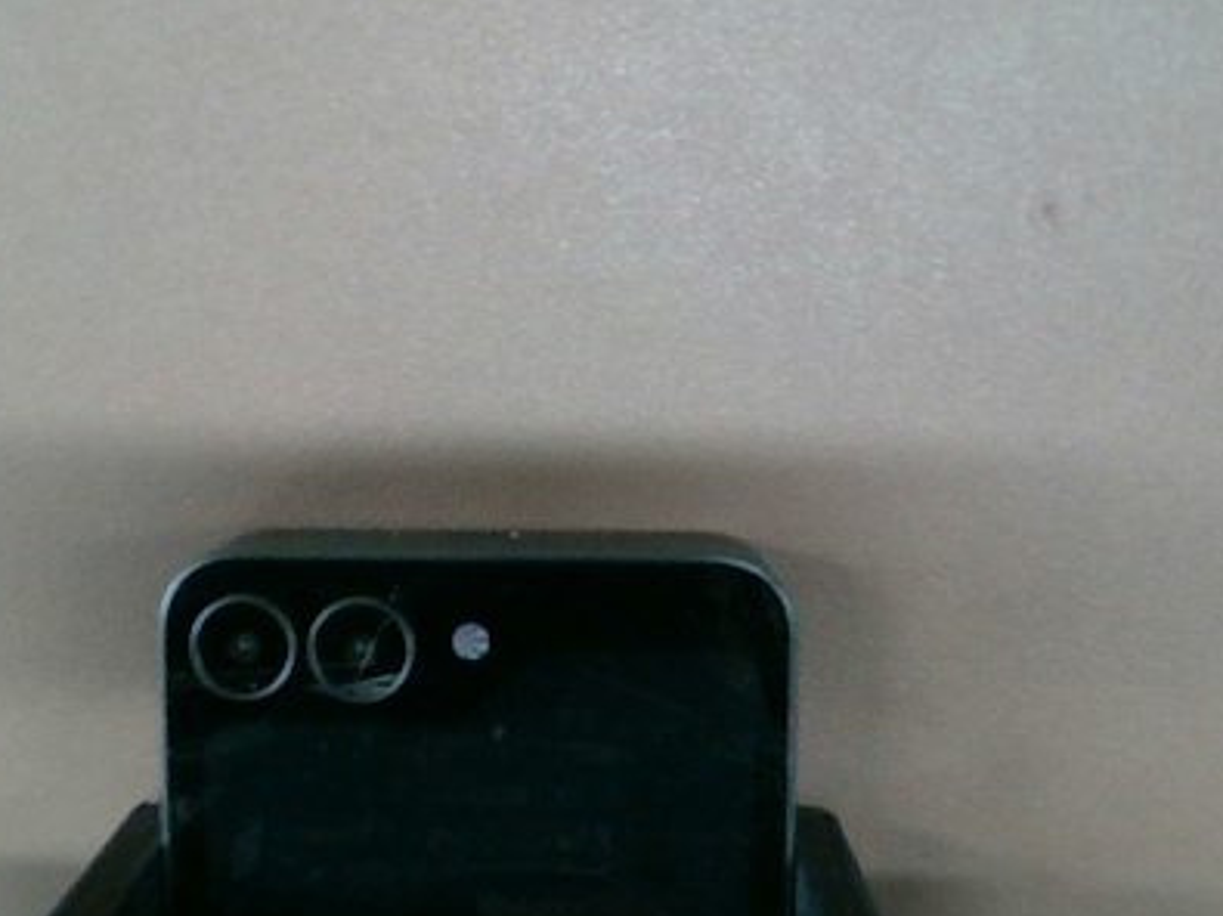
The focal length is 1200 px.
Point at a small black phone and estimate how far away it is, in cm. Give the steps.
Pixel: (478, 765)
Endpoints: (168, 830), (791, 830)
Apparent size = 791 - 168 = 623 px
Real size ~ 6.9 cm
Depth = focal length * real size / apparent size = 1200 * 6.9 / 623 = 13.3 cm
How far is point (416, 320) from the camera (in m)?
0.146
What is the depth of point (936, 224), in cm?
14.1
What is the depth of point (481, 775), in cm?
13.3
